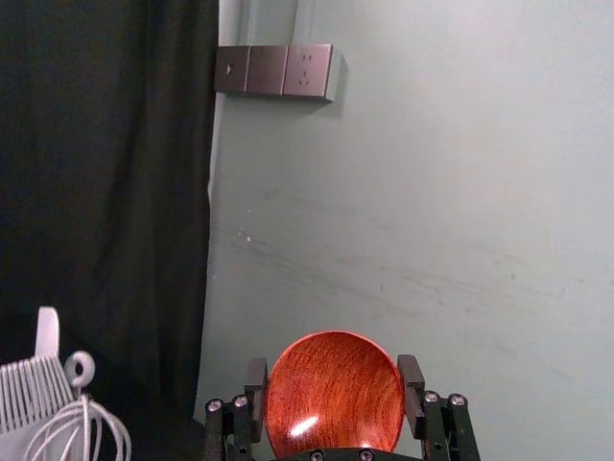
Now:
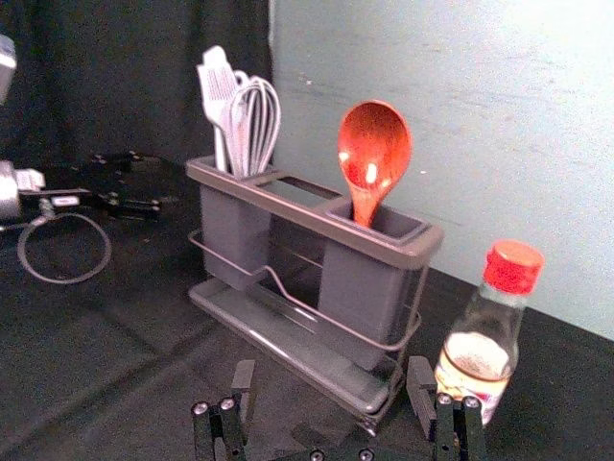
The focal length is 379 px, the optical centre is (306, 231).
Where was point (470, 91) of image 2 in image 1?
[425, 274]
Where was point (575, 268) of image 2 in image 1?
out of view
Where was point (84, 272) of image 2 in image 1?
out of view
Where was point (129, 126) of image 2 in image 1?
[17, 284]
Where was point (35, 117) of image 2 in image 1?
out of view
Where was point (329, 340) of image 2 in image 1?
out of view
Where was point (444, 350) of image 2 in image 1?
out of view
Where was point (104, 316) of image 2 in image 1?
out of view
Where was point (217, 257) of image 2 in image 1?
out of view
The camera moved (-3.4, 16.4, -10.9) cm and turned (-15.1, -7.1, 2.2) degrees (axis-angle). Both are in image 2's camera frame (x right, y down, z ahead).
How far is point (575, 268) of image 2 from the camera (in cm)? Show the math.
Same point in image 1: out of view, so can't triangulate
Depth by eye: about 69.6 cm
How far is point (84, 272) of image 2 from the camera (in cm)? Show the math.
Same point in image 1: out of view, so can't triangulate
Depth by eye: about 45.0 cm
